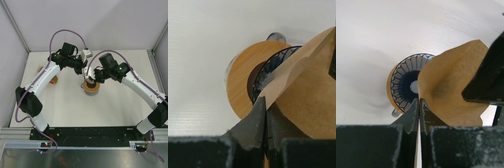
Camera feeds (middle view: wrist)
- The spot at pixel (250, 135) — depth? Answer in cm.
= 8.1
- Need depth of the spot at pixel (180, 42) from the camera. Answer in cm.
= 33.6
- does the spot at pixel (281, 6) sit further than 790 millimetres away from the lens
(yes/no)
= No.
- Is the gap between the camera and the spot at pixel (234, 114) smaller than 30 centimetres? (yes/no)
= No.
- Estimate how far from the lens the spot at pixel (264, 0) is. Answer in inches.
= 14.1
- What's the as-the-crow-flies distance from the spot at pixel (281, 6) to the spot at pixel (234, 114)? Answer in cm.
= 21.3
